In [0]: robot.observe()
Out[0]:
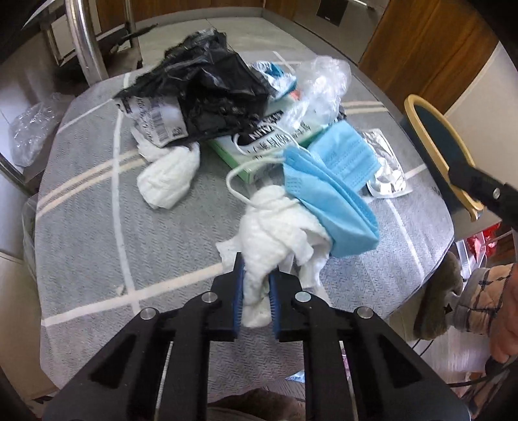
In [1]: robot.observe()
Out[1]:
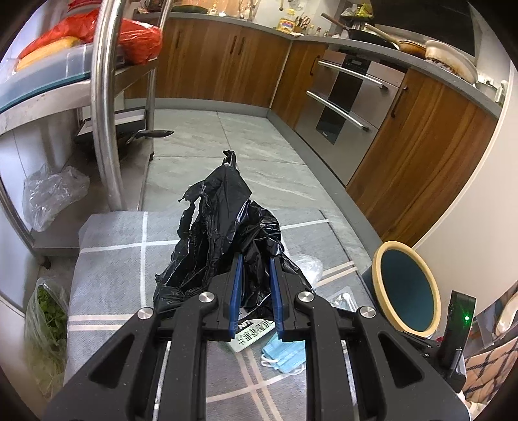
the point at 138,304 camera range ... 8 inches
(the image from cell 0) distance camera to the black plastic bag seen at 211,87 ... 5 inches
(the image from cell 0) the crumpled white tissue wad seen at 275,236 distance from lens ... 4 inches
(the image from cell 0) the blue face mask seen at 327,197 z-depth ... 5 inches
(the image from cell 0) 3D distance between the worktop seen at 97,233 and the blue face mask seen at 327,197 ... 7 inches
